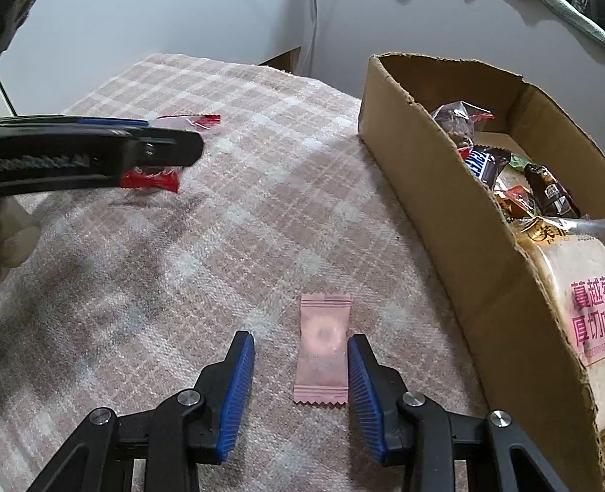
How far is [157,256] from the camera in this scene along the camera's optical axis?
14.5 cm

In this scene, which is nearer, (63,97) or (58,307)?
(58,307)

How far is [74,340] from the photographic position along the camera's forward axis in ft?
0.373

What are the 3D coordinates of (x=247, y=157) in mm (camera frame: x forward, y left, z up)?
(187, 35, 58)

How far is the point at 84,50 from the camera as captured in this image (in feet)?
0.805

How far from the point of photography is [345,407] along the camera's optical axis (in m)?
0.109

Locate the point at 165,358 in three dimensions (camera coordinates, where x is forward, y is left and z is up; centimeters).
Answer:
(11.6, 6.0, -4.9)

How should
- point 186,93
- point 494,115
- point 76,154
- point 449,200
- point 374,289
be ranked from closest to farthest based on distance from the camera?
point 76,154 < point 449,200 < point 374,289 < point 494,115 < point 186,93

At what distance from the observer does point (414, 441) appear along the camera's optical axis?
0.058m

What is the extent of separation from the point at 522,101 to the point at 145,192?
1.018 ft

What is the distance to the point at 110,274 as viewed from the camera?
0.451ft

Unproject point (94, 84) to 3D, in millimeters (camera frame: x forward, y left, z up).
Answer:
(283, 270, 218)

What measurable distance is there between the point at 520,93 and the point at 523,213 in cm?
14.1

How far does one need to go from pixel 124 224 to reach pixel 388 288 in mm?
152

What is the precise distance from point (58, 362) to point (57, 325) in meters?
0.021

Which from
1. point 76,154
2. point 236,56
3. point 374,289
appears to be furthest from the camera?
point 236,56

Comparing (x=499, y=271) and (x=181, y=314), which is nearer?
(x=499, y=271)

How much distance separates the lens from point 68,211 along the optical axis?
16.0 centimetres

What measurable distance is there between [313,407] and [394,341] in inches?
1.80

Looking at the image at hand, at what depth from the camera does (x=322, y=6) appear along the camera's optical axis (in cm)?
52.2

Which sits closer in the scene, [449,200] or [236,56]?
[449,200]

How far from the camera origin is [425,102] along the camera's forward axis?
19.0cm

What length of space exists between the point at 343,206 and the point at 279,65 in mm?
679
